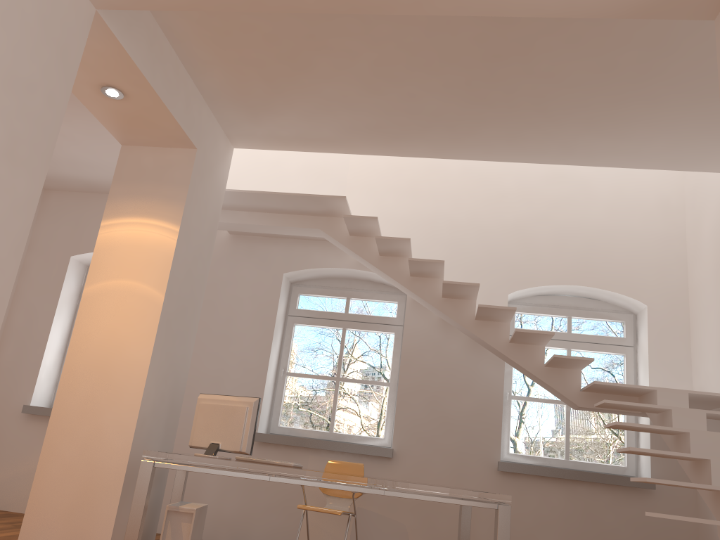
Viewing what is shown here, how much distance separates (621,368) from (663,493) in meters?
2.57

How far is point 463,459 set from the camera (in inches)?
225

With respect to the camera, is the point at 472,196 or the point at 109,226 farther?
the point at 472,196

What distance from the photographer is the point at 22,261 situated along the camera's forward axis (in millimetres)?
6871

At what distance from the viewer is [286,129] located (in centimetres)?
519

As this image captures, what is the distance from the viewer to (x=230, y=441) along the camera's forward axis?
413 cm

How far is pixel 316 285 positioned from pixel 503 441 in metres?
2.49

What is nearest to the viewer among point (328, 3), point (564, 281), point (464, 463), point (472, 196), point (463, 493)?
point (328, 3)

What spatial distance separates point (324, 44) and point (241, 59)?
25.5 inches

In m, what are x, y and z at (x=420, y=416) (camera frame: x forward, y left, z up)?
(5.88, -0.57, -1.38)

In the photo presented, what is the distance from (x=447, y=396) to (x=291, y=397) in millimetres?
2901

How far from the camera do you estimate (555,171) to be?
650 cm

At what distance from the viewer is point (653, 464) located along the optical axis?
5.52 metres

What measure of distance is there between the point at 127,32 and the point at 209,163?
58.7 inches

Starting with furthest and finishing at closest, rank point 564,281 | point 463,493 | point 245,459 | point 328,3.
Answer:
point 564,281, point 245,459, point 463,493, point 328,3

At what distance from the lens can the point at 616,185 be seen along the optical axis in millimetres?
6378

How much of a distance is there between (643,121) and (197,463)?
3814 mm

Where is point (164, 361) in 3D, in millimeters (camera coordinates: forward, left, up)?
(4551, 1429, -665)

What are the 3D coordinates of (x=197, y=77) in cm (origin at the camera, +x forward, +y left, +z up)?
(461, 120, 142)

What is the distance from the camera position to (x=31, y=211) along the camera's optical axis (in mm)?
3001

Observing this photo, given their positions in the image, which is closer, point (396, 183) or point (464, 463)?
point (464, 463)

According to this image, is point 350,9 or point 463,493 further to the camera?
point 463,493

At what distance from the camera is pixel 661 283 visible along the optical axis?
601 centimetres
